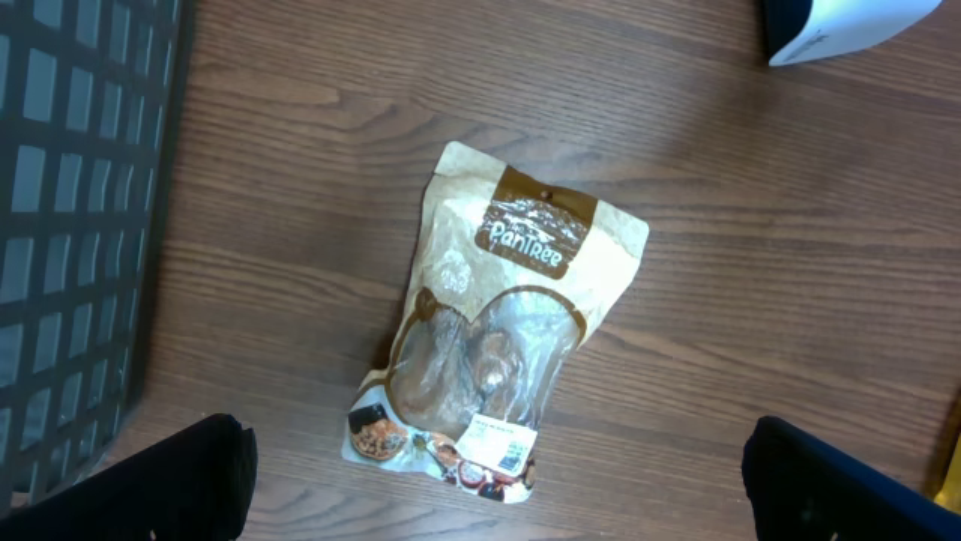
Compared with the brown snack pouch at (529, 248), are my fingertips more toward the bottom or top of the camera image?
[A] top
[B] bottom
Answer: [B]
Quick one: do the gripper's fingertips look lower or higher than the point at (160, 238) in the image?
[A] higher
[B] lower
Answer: [B]
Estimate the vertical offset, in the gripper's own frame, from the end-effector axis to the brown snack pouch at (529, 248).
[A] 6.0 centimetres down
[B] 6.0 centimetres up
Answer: [A]
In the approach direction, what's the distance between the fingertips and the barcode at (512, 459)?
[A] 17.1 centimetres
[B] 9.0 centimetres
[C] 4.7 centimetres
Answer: [A]
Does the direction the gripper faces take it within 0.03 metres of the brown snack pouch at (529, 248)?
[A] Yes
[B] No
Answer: [B]
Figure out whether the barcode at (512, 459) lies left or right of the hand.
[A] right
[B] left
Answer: [A]
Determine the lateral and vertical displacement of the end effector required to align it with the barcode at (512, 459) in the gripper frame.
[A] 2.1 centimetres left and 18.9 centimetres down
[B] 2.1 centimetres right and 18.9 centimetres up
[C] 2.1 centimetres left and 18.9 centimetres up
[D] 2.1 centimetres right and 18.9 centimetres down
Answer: [D]
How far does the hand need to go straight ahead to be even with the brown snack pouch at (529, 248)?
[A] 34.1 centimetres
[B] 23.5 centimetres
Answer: [B]
